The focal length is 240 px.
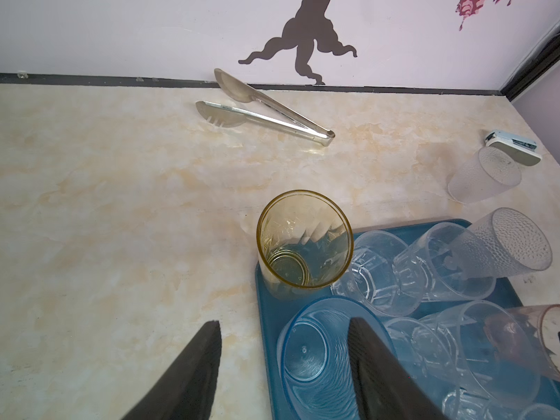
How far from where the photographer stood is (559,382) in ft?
1.03

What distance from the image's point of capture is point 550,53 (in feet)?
1.80

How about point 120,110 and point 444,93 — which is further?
point 444,93

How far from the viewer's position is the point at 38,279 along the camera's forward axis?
27.8 cm

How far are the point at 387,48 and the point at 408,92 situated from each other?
0.12 metres

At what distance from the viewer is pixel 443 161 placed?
0.45 metres

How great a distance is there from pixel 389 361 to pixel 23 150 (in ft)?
1.64

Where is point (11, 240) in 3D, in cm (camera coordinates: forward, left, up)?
(29.1, 32.7, -3.4)

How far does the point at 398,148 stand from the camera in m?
0.45

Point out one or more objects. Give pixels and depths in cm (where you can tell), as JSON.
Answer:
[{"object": "amber glass", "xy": [304, 240]}, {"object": "frosted glass", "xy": [481, 177]}, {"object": "pink glass", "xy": [539, 345]}, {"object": "ribbed glass", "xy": [317, 356]}, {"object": "small stapler", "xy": [513, 149]}, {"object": "teal-blue tray", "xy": [263, 316], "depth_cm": 29.3}]

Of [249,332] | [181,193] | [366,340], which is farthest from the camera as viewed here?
[181,193]

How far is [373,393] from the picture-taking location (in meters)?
0.07

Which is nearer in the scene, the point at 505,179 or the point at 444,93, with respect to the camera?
the point at 505,179

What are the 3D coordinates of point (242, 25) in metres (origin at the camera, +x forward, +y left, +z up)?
(0.410, 0.067, 0.309)

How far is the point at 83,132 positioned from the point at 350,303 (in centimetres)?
44.4

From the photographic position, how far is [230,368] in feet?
0.89

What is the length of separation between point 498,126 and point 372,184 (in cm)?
38.1

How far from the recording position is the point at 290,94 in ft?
1.55
